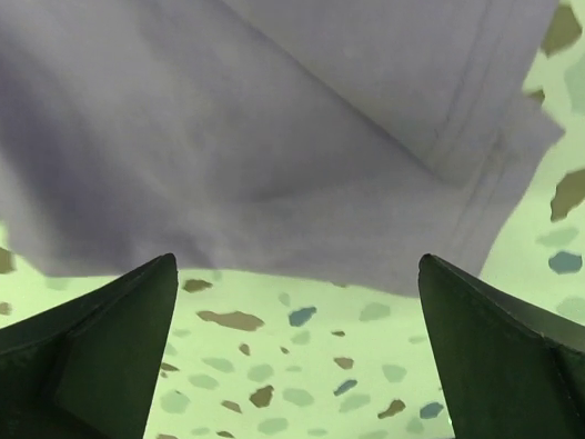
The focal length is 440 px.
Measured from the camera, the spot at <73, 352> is 3.2 inches away.
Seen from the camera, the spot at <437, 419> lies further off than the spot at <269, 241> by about 2.6 inches.
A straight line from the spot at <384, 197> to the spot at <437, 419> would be 6.1 inches long.
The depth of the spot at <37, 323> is 3.4 inches.
